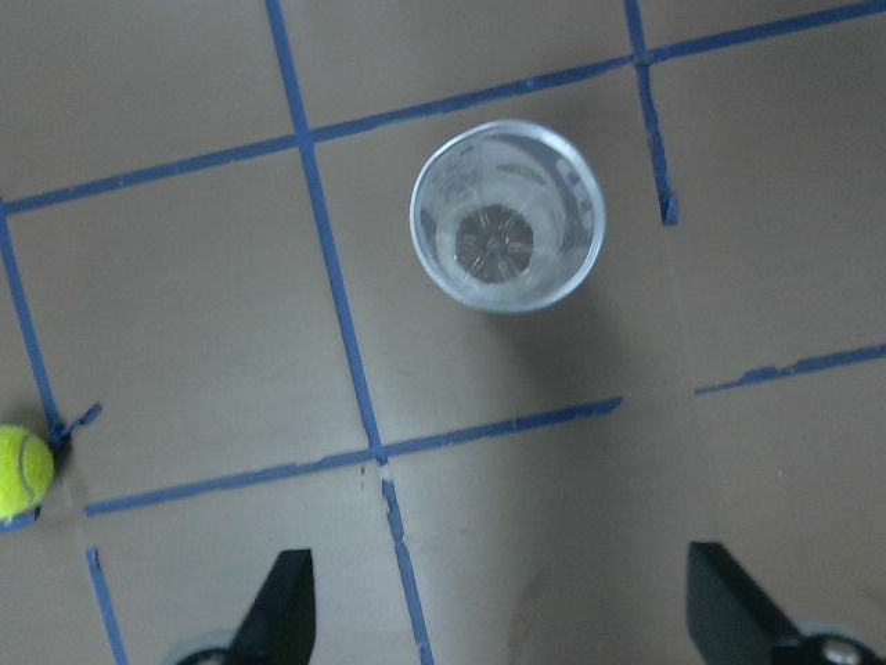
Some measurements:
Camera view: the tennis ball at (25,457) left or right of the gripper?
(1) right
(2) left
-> (2)
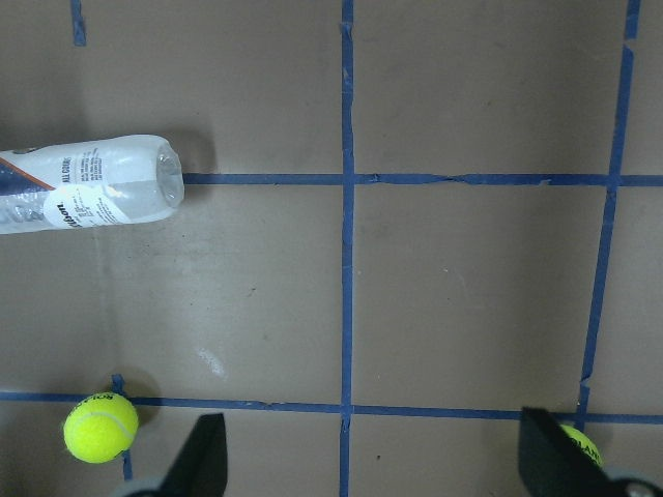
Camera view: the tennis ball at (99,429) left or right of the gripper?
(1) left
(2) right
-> (1)
